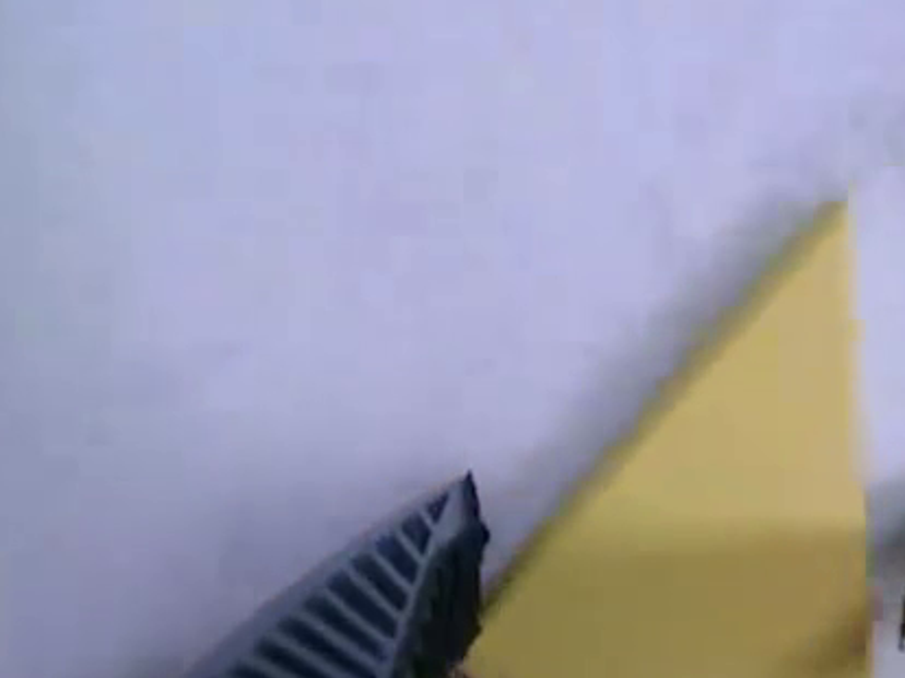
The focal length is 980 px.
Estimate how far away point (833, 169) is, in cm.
11.3
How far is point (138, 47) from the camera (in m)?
0.112
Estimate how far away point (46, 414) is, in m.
0.123
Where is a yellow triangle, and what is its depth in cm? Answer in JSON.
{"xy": [680, 624], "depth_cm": 12.2}
